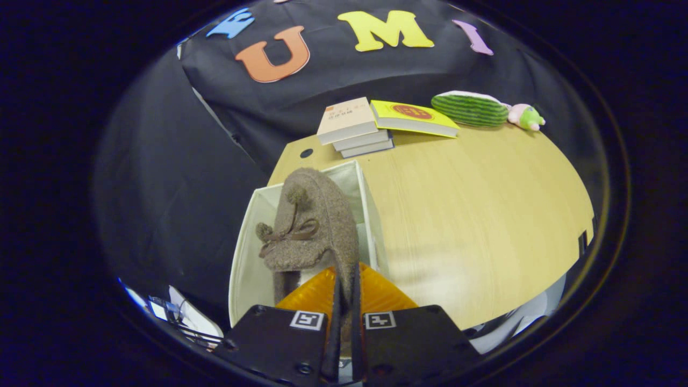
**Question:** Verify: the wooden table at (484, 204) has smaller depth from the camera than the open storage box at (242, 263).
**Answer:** No.

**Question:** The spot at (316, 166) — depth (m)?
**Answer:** Approximately 0.570 m.

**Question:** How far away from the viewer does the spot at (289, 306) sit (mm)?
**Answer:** Approximately 83 mm.

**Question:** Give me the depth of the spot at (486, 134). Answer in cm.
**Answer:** Approximately 42.3 cm.

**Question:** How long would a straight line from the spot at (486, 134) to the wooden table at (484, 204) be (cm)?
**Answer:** Approximately 33.9 cm.

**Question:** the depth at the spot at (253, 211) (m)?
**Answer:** Approximately 0.266 m.

